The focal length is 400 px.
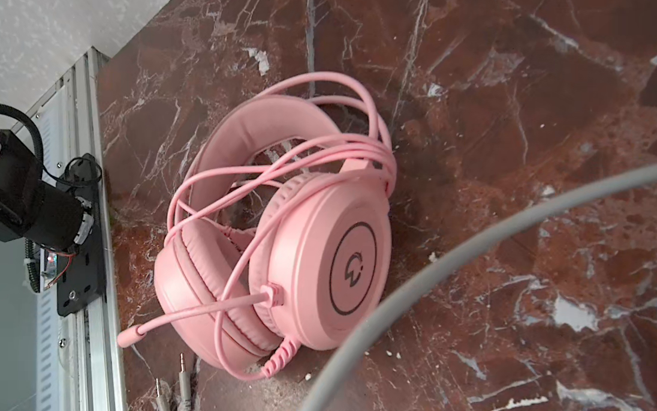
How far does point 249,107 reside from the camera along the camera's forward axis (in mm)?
346

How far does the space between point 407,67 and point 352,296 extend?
0.193 meters

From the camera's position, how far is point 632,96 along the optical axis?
28.2cm

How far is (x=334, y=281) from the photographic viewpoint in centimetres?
22.7

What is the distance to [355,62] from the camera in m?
0.382

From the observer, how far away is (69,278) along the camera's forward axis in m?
0.411

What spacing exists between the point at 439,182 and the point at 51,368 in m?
0.421

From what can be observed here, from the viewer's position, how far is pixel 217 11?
0.506m

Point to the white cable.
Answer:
[389,314]

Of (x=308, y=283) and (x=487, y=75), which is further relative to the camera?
(x=487, y=75)

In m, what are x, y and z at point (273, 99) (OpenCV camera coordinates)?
(-0.047, -0.077, 0.335)

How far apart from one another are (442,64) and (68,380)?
441mm

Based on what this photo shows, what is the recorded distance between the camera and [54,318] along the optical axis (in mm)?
407

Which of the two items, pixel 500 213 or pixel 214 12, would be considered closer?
pixel 500 213

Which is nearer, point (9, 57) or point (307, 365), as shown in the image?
point (307, 365)

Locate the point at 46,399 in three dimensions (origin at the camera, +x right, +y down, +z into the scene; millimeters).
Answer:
(-299, 192, 365)

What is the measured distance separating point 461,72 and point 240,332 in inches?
9.43

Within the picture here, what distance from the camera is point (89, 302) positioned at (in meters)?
0.397
